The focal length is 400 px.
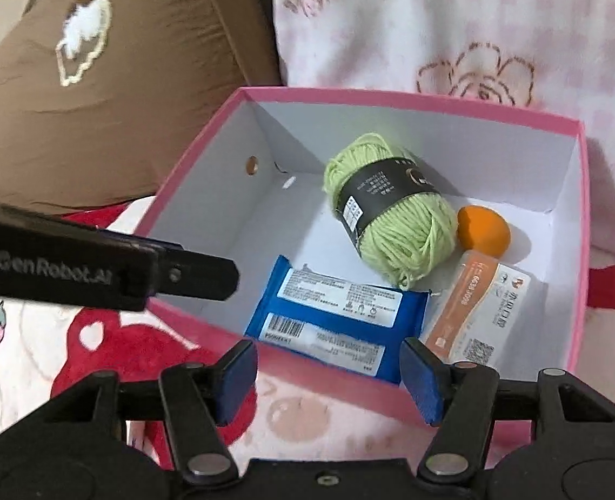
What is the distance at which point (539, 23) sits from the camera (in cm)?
21.5

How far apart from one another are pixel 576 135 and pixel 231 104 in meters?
0.278

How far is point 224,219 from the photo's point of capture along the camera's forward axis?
36.2 cm

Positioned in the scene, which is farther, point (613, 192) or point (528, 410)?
point (613, 192)

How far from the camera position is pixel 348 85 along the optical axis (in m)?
0.322

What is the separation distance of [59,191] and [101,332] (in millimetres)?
233

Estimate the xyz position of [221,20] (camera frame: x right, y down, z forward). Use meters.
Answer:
(-0.083, -0.217, 0.332)

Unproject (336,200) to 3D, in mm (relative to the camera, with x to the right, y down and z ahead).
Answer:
(22, -39, 311)

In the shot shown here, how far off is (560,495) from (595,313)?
0.900 feet

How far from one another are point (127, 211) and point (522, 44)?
17.73 inches

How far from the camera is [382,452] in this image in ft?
0.811

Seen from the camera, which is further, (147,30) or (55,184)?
(55,184)

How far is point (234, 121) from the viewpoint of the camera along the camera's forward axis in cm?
34.2

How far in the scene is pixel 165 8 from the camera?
1.053 feet

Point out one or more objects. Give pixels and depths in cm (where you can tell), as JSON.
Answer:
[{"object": "brown cushion", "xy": [113, 61], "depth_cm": 36.2}, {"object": "barcode", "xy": [286, 326], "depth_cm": 29.2}, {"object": "black paper band", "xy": [383, 187]}]

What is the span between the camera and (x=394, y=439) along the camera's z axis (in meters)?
0.250

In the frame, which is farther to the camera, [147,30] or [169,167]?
[169,167]

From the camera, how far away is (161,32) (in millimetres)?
334
